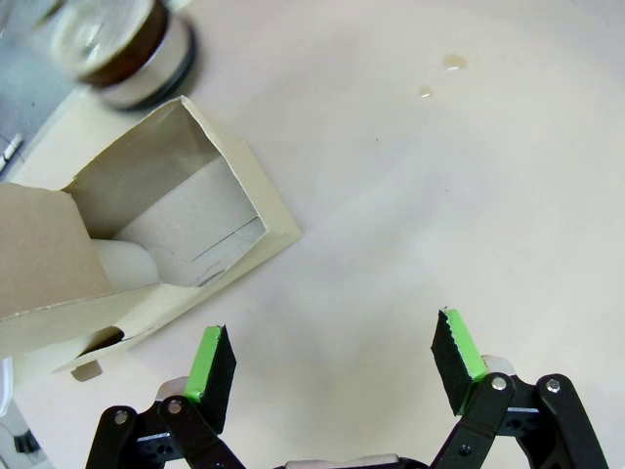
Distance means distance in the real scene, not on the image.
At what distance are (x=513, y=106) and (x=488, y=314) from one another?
6.06 inches

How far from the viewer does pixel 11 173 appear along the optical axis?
297 millimetres

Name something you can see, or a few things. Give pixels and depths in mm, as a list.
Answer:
- drink [138, 50]: 192 mm
- carrier [224, 186]: 253 mm

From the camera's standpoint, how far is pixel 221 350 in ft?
0.405

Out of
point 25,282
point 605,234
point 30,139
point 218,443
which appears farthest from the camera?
point 30,139

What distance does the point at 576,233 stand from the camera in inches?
8.36

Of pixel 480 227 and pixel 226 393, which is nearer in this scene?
pixel 226 393

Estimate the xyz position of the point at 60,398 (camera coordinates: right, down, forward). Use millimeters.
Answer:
(-257, 161, 270)

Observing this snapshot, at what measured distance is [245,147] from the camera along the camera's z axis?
0.236 meters

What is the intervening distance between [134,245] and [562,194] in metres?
0.328

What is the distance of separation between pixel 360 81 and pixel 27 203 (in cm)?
22.7

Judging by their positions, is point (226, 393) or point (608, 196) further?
point (608, 196)

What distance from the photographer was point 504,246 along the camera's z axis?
221 millimetres

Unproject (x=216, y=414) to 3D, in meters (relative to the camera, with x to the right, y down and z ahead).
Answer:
(-0.031, 0.057, 0.104)

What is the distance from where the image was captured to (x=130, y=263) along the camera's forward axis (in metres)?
0.225

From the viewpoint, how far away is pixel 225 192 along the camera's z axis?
25.2 centimetres

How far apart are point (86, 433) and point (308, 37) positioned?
416 mm

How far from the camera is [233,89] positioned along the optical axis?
25.7 centimetres
